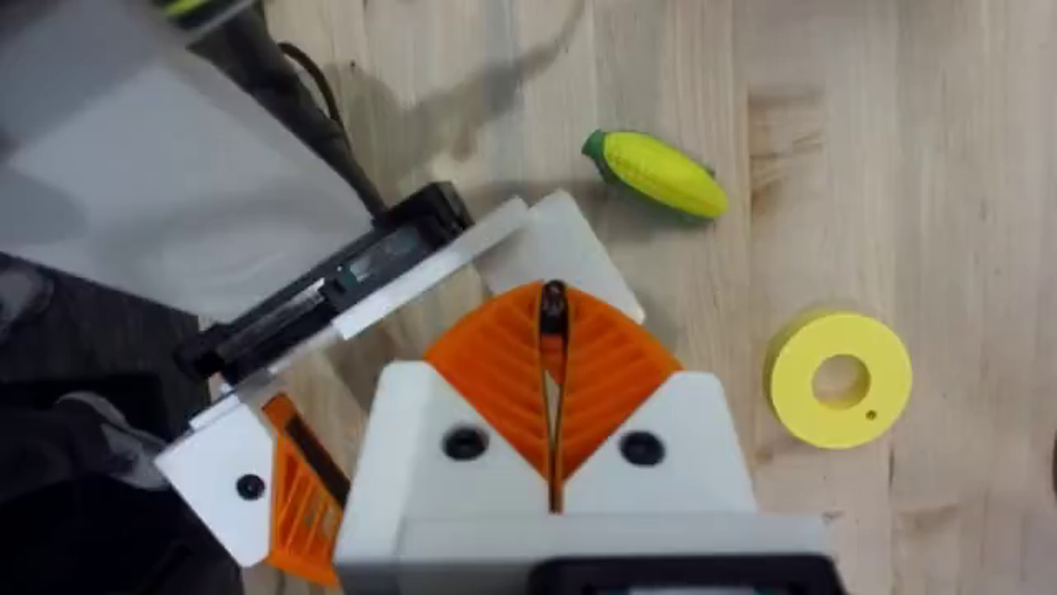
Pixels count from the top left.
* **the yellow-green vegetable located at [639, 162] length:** 8.9 cm.
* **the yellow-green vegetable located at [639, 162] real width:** 3.1 cm.
